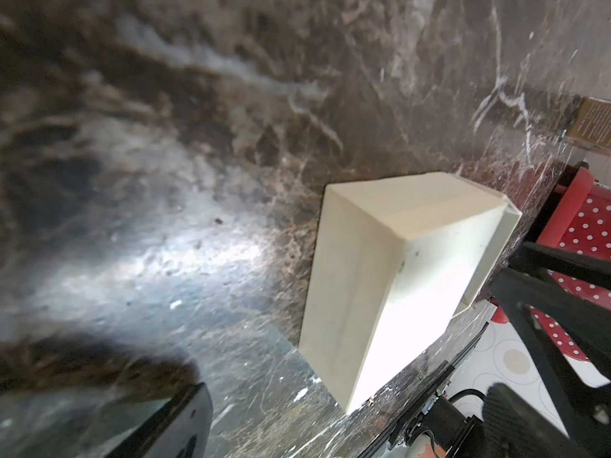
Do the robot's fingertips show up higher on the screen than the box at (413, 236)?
No.
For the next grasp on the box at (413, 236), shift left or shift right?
It's right for the box at (413, 236).
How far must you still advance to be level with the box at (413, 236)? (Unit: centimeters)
Estimated 0.9 cm.
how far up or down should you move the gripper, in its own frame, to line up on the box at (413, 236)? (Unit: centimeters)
You'd move 5.3 cm up.
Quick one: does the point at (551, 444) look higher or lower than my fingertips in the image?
In the image, the point at (551, 444) appears lower than the fingertips.
